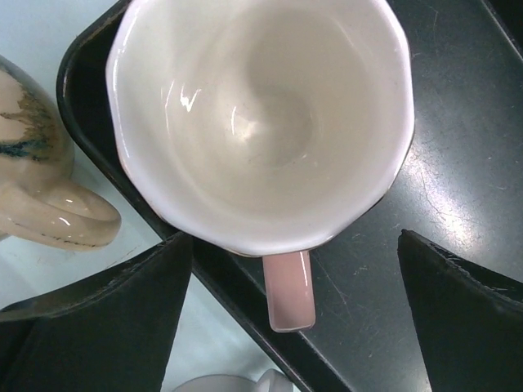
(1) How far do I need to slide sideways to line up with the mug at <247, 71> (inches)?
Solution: Around 0.6 in to the left.
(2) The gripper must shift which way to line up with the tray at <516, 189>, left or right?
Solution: From what I can see, right.
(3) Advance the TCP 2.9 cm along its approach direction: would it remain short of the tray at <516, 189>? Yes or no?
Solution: Yes.
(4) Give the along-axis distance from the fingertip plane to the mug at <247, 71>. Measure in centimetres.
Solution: Around 2.6 cm to go.
